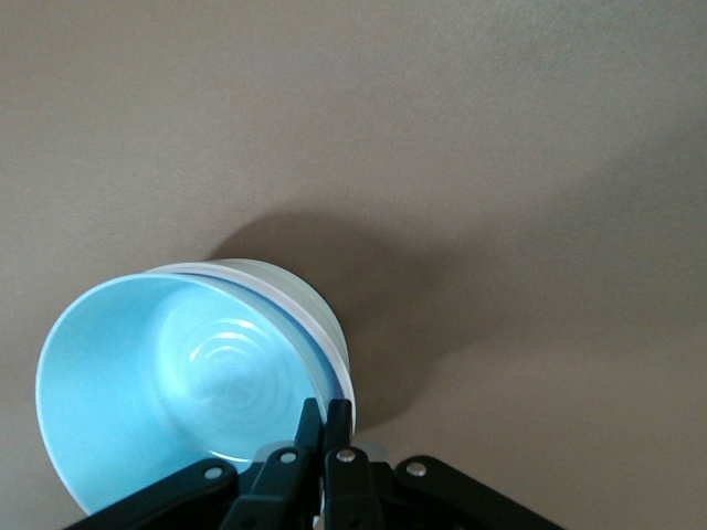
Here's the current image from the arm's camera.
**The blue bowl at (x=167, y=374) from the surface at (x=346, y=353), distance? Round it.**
0.08 m

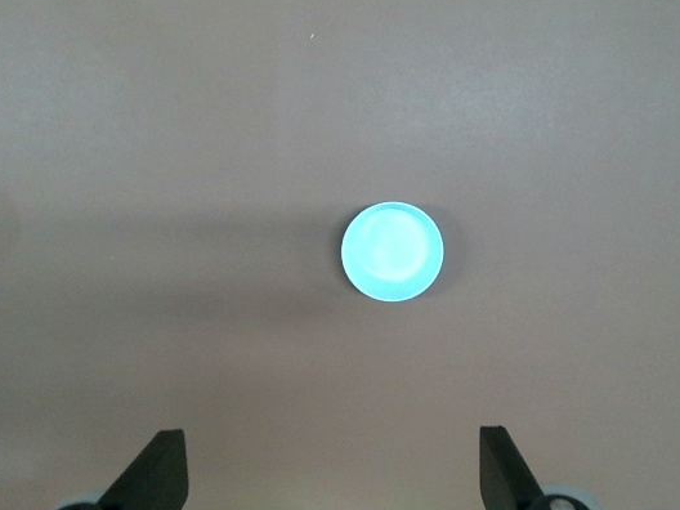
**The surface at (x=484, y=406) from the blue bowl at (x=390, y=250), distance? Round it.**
0.25 m

